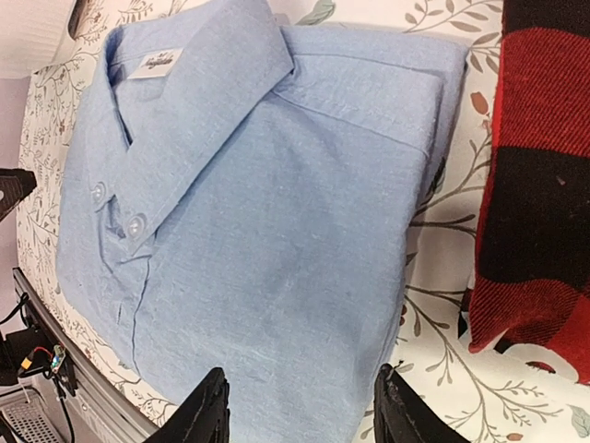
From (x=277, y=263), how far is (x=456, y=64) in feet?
0.33

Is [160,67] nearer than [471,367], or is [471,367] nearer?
[471,367]

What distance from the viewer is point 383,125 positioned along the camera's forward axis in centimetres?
10.1

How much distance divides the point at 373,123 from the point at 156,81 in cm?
10.8

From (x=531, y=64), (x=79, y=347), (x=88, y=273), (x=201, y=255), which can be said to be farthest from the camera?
(x=79, y=347)

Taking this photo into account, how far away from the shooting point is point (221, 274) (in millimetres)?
127

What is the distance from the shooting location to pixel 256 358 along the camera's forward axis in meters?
0.13

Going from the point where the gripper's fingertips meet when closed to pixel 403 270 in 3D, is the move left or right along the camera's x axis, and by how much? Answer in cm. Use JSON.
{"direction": "right", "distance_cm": 3.3}

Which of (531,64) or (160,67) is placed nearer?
(531,64)

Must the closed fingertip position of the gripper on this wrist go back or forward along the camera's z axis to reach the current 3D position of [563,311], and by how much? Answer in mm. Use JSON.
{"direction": "back", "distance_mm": 24}

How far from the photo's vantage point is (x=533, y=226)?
2.60 inches

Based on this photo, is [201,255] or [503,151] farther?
[201,255]

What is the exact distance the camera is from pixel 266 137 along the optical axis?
117mm

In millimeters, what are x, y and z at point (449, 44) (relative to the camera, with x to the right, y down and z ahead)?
(56, -63, 93)

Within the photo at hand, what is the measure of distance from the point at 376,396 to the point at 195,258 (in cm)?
9.0

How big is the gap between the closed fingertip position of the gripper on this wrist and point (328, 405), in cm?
3.1

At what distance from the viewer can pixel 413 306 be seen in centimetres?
12.1

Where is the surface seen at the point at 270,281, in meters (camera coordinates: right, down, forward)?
(-0.010, 0.024, 0.123)

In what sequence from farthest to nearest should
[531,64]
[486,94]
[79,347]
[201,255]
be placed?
[79,347] > [201,255] > [486,94] > [531,64]

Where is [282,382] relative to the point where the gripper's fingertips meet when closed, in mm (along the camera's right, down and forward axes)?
(-7, 17, 29)

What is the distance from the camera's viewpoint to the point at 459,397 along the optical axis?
4.38 inches

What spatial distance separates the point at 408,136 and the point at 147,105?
0.405 feet

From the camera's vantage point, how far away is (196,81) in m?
0.12

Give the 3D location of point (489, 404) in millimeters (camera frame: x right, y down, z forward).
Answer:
(86, 82, 104)

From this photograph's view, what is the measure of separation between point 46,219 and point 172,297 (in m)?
0.31

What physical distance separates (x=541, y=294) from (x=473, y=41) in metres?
0.10

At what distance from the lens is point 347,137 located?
111 millimetres
